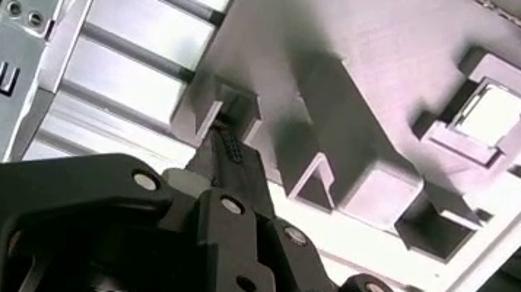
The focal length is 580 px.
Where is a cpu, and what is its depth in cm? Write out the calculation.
Pixel: (486, 113)
Edge pixels: (472, 138), (507, 89)
Span in the image = √((507 - 472)² + (138 - 89)²) = 60 px
Real span ≈ 3.5 cm
Distance from the camera = focal length × real span / span in the image = 580 × 3.5 / 60 = 33.8 cm
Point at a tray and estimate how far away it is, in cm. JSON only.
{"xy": [374, 19], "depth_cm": 34.0}
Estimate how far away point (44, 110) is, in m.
0.340
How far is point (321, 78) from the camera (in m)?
0.344
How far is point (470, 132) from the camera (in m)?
0.364
